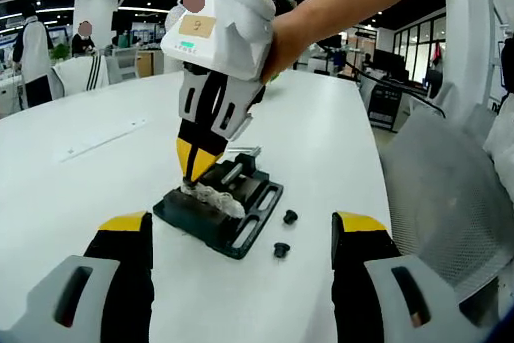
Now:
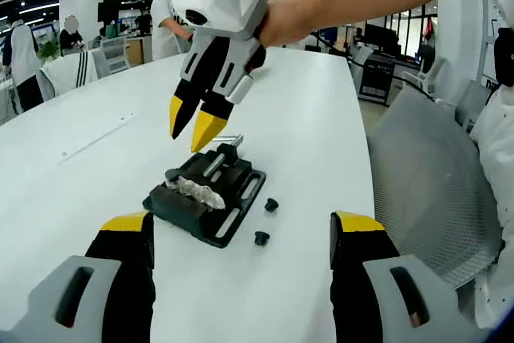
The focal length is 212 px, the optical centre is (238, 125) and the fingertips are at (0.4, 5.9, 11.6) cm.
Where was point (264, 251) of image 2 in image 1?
[283, 263]
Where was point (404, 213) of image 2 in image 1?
[420, 225]
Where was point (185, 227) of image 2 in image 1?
[199, 236]
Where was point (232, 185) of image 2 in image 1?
[250, 195]
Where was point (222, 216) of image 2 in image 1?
[239, 226]
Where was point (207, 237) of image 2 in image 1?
[223, 247]
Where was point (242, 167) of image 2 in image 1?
[260, 178]
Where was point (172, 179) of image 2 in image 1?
[190, 184]
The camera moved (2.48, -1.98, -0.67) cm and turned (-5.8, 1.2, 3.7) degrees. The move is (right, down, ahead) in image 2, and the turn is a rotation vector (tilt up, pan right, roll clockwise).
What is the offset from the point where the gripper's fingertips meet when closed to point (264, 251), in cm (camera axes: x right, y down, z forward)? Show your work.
Same point in image 1: (283, 263)
Lens distortion: too large to triangulate
Estimated depth ≈ 21.9 cm
Right of the camera ≈ 3.1 cm
Down from the camera ≈ 15.1 cm
Offset = (right, down, depth) - fingertips = (3.1, 15.1, 21.9) - (0.4, 5.9, 11.6) = (2.7, 9.2, 10.3) cm
Between the fingers? no
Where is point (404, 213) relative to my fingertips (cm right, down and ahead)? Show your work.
Same point in image 1: (420, 225)
Lens distortion: too large to triangulate
Estimated depth ≈ 21.4 cm
Right of the camera ≈ 24.0 cm
Down from the camera ≈ 12.8 cm
Offset = (right, down, depth) - fingertips = (24.0, 12.8, 21.4) - (0.4, 5.9, 11.6) = (23.6, 6.9, 9.8) cm
Between the fingers? no
